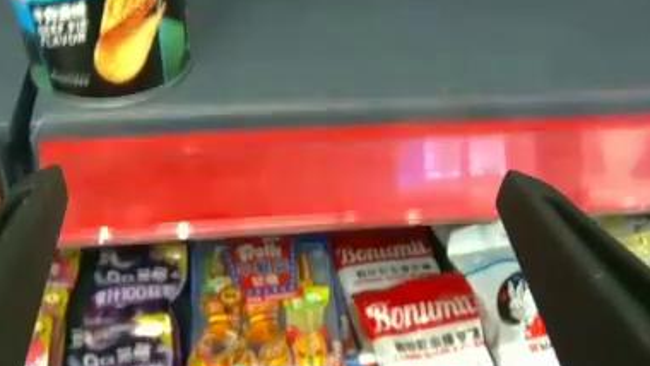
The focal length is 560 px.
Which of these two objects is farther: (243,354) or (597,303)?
(243,354)

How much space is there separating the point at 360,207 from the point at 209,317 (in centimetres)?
37.8

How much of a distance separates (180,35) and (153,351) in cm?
41.5

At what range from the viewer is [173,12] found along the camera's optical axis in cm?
20.3

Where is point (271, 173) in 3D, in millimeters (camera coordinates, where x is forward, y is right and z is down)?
(211, -21, -3)

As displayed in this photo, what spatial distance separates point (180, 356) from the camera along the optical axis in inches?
21.36

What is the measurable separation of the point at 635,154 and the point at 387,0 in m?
0.13

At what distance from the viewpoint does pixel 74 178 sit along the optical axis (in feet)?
0.64

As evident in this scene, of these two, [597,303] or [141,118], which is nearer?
[597,303]

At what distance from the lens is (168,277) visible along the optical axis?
0.60 m

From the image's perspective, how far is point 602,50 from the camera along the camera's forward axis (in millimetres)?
265

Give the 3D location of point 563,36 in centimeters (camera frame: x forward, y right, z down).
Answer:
(27.2, 10.4, -6.4)

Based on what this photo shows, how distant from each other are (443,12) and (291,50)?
0.08 m

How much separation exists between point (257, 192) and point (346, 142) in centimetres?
3.8

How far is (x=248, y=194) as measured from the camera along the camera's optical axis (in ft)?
0.69

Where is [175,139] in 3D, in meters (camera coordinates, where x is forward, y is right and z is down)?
(0.200, -0.055, -0.016)

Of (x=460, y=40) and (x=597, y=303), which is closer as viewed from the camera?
(x=597, y=303)

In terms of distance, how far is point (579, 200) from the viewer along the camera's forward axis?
244 millimetres

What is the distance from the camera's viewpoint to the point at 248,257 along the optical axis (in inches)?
23.79

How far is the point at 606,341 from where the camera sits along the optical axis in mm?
97

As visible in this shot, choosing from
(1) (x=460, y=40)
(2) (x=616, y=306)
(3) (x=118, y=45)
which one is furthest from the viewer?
(1) (x=460, y=40)

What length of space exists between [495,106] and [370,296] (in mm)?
397

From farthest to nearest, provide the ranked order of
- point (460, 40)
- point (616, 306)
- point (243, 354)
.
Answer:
point (243, 354) > point (460, 40) > point (616, 306)
